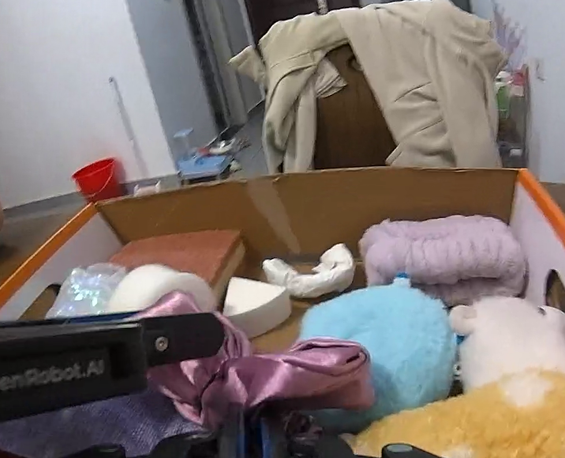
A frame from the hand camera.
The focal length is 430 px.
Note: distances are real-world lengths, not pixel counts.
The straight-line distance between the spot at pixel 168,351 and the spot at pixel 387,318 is ten centimetres.
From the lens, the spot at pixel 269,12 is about four hundred twelve centimetres away.
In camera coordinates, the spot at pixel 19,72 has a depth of two hundred fifty-two centimetres.
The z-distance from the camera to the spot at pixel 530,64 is one hundred forty-four centimetres.
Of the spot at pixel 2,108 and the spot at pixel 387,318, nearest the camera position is the spot at pixel 387,318.
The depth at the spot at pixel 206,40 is three hundred forty-four centimetres.
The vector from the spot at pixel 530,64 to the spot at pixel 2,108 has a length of three hundred thirty-three centimetres.
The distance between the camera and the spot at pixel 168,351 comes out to thirteen centimetres.
